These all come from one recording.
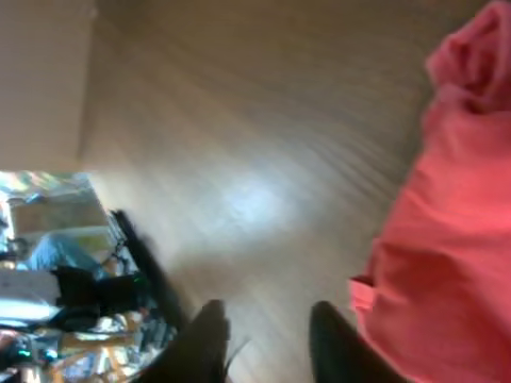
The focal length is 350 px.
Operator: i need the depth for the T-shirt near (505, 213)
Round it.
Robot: about 16cm
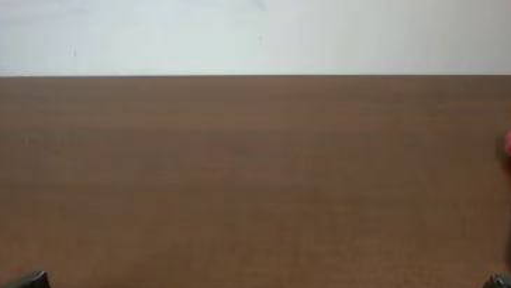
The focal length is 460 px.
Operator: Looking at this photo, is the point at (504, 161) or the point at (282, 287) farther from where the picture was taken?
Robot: the point at (504, 161)
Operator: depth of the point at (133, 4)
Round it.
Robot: about 60cm
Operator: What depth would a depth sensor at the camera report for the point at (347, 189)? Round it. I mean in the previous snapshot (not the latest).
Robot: about 29cm
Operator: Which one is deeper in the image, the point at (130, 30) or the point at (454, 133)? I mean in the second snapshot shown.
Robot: the point at (130, 30)
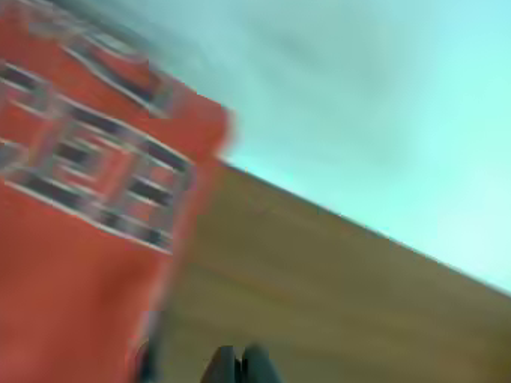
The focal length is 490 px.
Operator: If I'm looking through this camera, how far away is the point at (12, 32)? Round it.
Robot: about 22cm
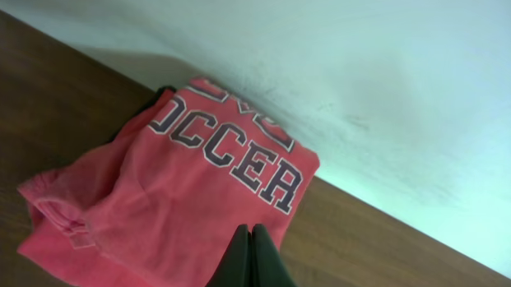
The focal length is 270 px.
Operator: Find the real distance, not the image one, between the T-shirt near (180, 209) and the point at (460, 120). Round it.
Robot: about 31cm
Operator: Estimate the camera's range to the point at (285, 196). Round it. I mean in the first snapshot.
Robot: about 34cm
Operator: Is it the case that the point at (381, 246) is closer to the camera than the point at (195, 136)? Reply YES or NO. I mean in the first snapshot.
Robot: YES
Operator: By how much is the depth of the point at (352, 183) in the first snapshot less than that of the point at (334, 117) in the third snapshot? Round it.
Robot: 11cm
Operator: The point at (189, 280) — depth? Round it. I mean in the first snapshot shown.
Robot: about 50cm
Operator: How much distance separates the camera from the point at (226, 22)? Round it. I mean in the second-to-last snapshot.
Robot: about 31cm
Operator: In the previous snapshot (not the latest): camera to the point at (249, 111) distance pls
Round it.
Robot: about 40cm
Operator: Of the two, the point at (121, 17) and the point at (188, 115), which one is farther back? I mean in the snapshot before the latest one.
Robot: the point at (121, 17)
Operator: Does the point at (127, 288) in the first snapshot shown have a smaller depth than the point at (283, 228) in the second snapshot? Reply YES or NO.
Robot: NO
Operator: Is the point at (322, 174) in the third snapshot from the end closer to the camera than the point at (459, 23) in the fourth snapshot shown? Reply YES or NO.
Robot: NO
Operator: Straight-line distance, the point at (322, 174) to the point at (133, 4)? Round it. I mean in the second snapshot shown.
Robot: about 36cm
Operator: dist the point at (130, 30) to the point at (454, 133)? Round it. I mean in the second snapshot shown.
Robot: about 43cm
